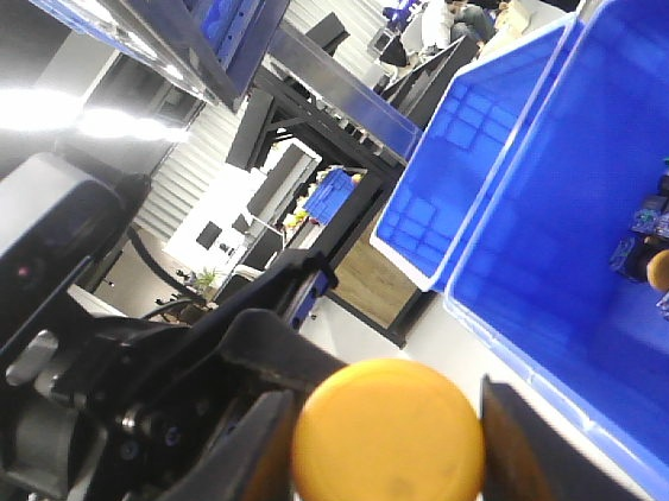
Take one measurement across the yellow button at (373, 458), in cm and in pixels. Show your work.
Real size ≈ 3.3 cm
Opposite edges: (292, 458), (484, 458)
Size in the image = 484 − 292 = 192 px
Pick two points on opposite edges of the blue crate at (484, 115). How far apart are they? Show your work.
Real size ≈ 31.3 cm
Opposite edges: (402, 269), (526, 37)
Size in the image = √((526 − 402)² + (269 − 37)²) = 263 px
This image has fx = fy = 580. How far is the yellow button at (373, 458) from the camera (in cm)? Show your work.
Depth = focal length × real size ÷ size in the image = 580 × 3.3 ÷ 192 = 10.0 cm
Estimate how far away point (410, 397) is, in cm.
10.7
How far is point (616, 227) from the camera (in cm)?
58.1
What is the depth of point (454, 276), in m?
0.56
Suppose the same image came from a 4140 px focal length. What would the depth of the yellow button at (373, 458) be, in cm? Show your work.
Depth = focal length × real size ÷ size in the image = 4140 × 3.3 ÷ 192 = 71.2 cm
